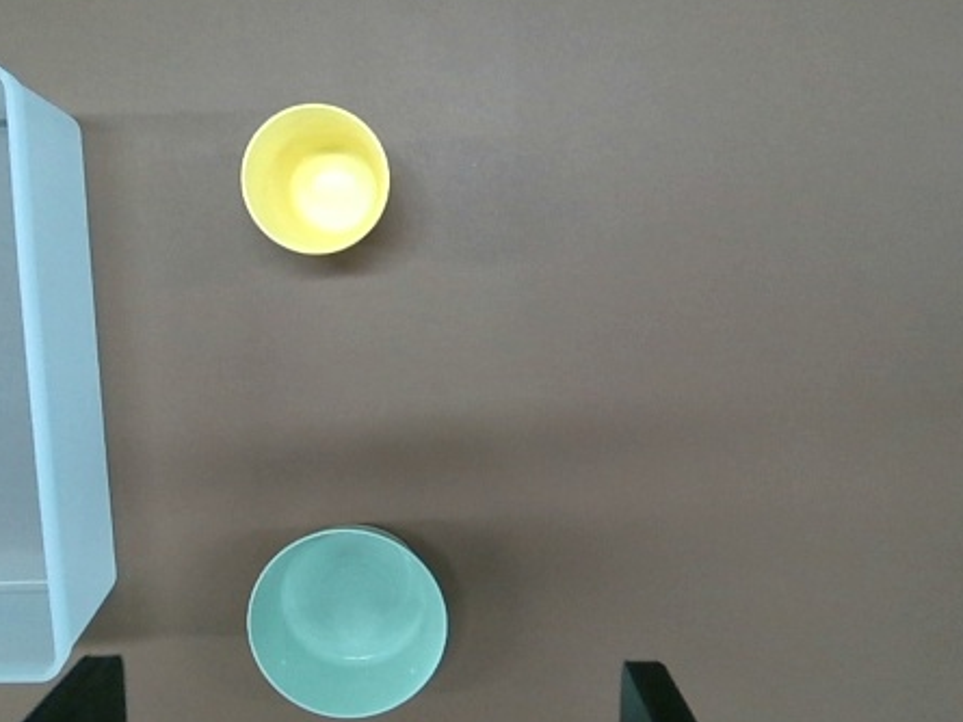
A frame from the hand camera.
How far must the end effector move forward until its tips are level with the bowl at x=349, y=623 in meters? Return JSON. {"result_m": 0.374}
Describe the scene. A plain grey-brown surface is seen from above, with a small yellow cup and a larger teal cup or bowl standing on it, both apparently empty. Part of a light blue plastic bin shows at the left edge. Two dark gripper fingers poke in at the bottom, and the right side of the surface is clear.
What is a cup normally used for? A cup is normally used for holding drinks.
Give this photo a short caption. Two round containers beside a pale blue bin
